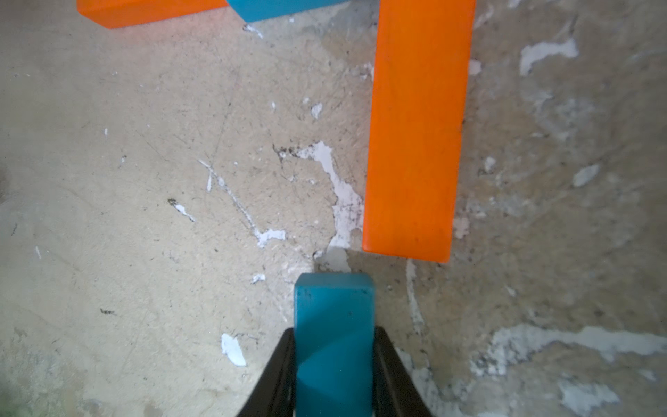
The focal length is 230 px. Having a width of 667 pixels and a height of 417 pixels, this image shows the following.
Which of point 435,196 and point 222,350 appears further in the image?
point 222,350

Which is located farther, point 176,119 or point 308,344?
point 176,119

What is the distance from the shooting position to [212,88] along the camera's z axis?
0.115 metres

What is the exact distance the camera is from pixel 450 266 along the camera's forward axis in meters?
0.089

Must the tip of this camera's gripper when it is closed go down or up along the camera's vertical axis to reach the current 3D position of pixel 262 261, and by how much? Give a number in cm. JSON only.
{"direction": "up", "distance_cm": 2.7}

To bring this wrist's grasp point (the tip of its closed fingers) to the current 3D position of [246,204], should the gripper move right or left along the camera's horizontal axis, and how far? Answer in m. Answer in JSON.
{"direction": "left", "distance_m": 0.041}

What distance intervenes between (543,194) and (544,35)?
1.92 inches

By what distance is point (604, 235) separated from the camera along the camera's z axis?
0.246 ft

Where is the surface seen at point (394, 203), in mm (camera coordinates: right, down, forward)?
(21, -2, 79)

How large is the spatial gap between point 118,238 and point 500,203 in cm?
19.6

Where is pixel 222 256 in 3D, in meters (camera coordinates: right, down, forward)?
(-0.055, 0.023, 0.118)

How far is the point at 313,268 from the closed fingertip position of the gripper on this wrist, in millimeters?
28

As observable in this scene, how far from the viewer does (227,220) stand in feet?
0.382

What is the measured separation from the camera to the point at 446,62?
0.072m

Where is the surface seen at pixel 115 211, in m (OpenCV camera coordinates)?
(-0.129, 0.002, 0.139)

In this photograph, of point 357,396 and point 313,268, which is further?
point 313,268

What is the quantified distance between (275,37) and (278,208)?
7.1cm

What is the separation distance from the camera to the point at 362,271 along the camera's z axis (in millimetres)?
99

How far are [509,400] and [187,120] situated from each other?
179mm

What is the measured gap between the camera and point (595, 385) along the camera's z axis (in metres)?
0.078

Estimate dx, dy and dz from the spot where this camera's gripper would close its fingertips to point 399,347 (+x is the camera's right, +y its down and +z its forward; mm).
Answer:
(27, 2, 1)

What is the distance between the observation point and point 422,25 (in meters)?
0.073

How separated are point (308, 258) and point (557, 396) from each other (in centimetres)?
10.0

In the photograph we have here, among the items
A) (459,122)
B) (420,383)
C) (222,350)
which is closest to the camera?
(459,122)

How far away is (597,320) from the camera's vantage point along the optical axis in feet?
0.252

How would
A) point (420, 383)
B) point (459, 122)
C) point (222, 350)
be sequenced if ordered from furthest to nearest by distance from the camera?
1. point (222, 350)
2. point (420, 383)
3. point (459, 122)

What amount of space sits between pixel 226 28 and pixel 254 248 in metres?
0.098
